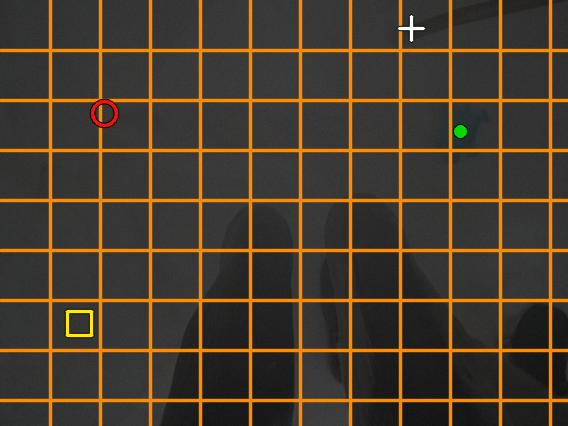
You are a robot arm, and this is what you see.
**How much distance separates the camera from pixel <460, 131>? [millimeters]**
About 611mm from the camera.

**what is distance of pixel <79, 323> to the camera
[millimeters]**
The camera is 675mm from pixel <79, 323>.

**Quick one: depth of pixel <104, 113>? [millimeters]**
680mm, roughly.

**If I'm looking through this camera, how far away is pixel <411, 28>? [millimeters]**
Approximately 601mm.

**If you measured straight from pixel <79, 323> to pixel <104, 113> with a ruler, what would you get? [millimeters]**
Estimated: 346mm.

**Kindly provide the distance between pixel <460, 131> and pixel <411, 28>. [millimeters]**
roughly 167mm

